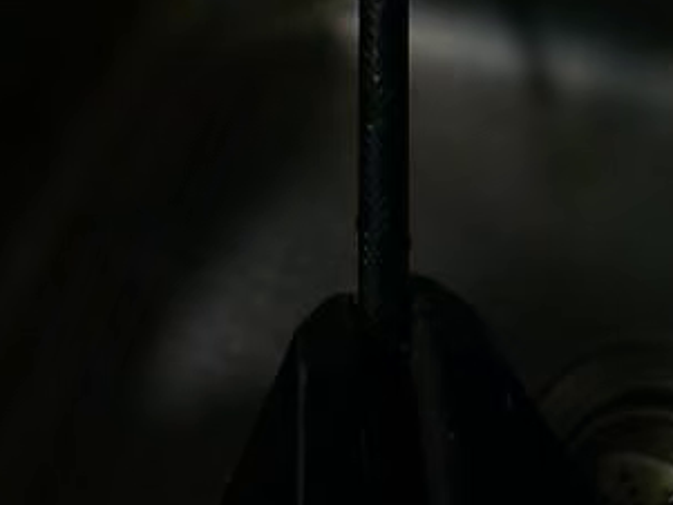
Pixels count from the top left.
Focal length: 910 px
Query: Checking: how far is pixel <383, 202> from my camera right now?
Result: 10.5 centimetres.
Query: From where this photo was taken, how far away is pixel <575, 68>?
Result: 34.9 centimetres.
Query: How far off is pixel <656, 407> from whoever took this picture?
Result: 31.4 centimetres.
